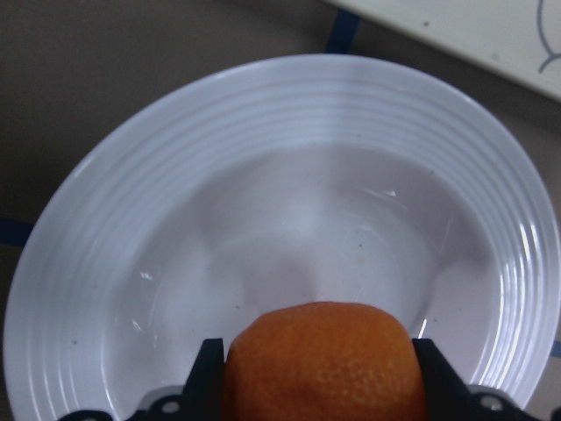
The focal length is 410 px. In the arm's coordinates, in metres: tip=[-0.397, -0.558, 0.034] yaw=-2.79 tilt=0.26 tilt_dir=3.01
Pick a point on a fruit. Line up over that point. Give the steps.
Fruit: pixel (320, 363)
Going straight down, the gripper lands at: (295, 321)
Offset right in the image ≈ -0.009 m (as if seen from straight overhead; perspective puts the point's pixel right of the landing spot)
Offset up in the image ≈ 0.020 m (as if seen from straight overhead; perspective puts the point's pixel below the landing spot)
Image right, in the arm's axes = (cos(yaw), sin(yaw)) = (cos(-2.79), sin(-2.79)) = (-0.939, -0.344)
Image up, in the arm's axes = (-sin(yaw), cos(yaw)) = (0.344, -0.939)
Move = offset right · image right + offset up · image up = -0.009 · (-0.939, -0.344) + 0.020 · (0.344, -0.939) = (0.015, -0.016) m
Target = tip + move = (-0.397, -0.558) + (0.015, -0.016) = (-0.382, -0.574) m
Distance to move = √(0.015² + (-0.016)²) = 0.022 m
Already lined up (within 0.02 m)? 0.022 ≥ 0.02, so no
